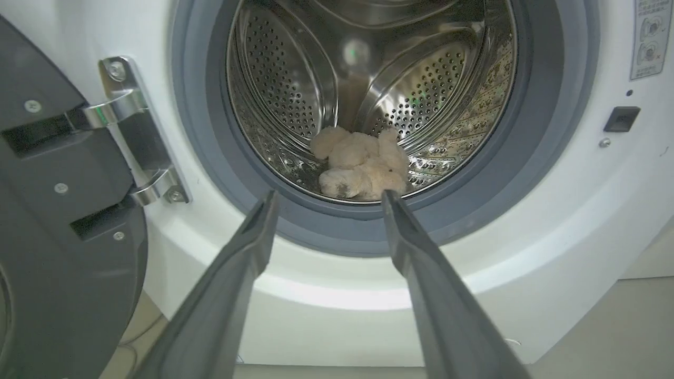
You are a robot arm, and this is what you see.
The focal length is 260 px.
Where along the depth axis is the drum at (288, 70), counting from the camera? 21.8 in
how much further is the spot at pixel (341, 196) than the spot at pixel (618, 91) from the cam 8.6 in
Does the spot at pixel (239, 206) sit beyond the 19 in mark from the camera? No
